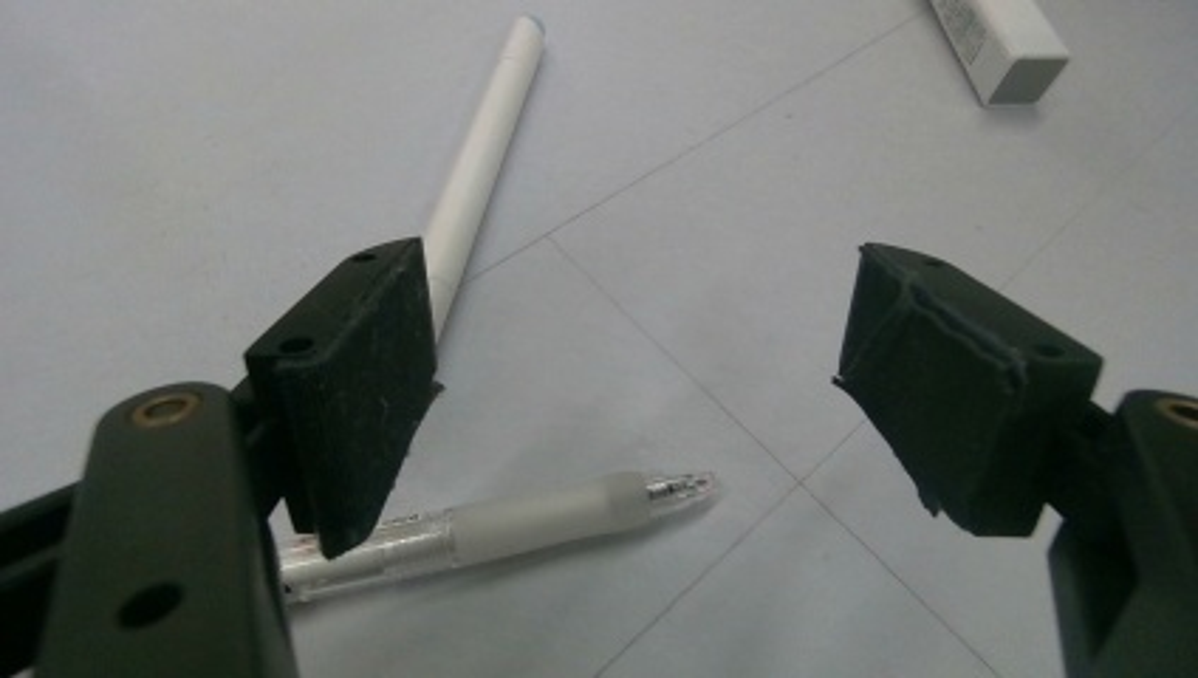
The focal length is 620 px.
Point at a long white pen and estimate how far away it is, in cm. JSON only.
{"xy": [481, 170], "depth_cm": 17.5}
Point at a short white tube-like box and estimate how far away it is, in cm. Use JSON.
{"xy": [995, 43], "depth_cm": 19.7}
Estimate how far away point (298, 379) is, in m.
0.071
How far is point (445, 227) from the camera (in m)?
0.162
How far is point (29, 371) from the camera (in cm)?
14.6
